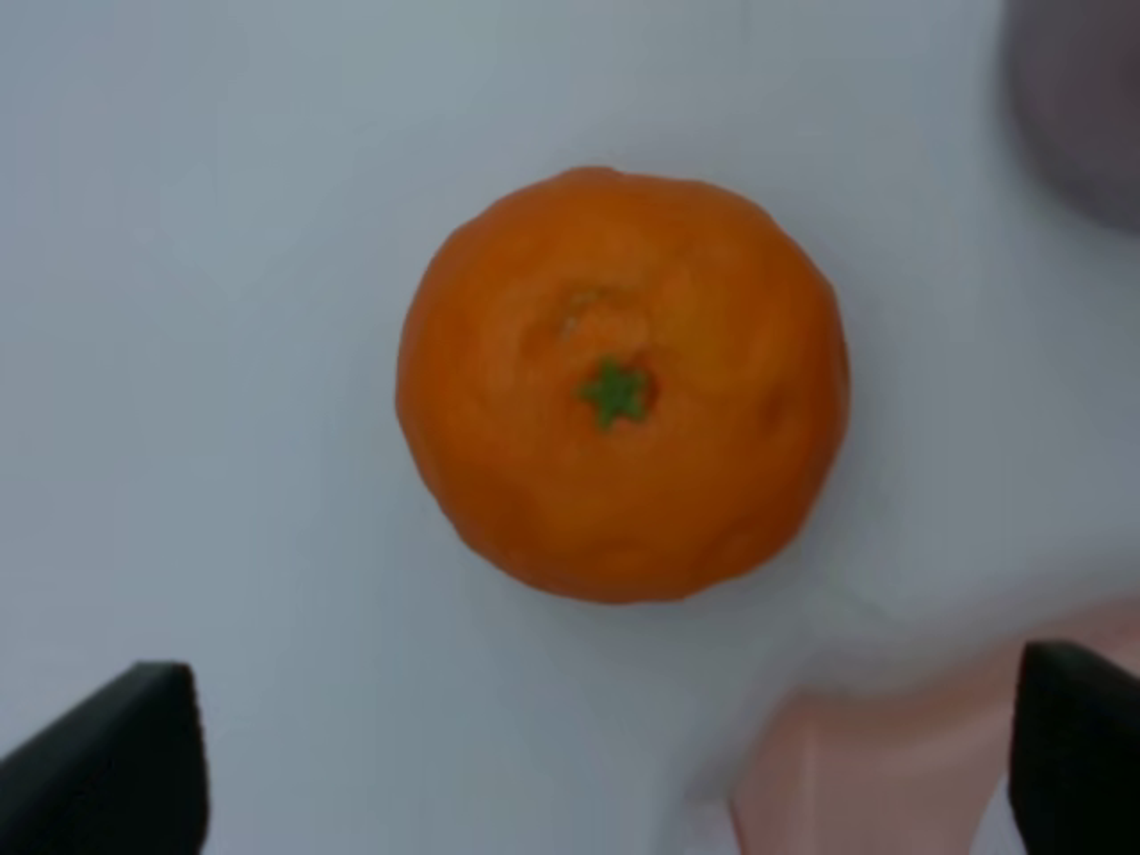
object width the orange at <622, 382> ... 6.7 cm
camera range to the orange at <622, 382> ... 14.5 cm
